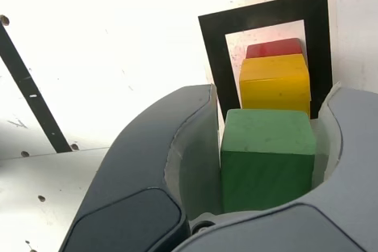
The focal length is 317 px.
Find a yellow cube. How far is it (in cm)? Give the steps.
Pixel: (275, 82)
Endpoints: (240, 85), (309, 85)
Size in the image = 309 - 240 = 69 px
Real size ≈ 4.0 cm
Distance from the camera = focal length · real size / size in the image = 317 · 4.0 / 69 = 18.4 cm
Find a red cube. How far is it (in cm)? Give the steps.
Pixel: (275, 48)
Endpoints: (247, 50), (302, 45)
Size in the image = √((302 - 247)² + (50 - 45)²) = 55 px
Real size ≈ 4.1 cm
Distance from the camera = focal length · real size / size in the image = 317 · 4.1 / 55 = 23.6 cm
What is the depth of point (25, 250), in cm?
44.0
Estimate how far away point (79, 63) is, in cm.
28.0
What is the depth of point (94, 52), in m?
0.27
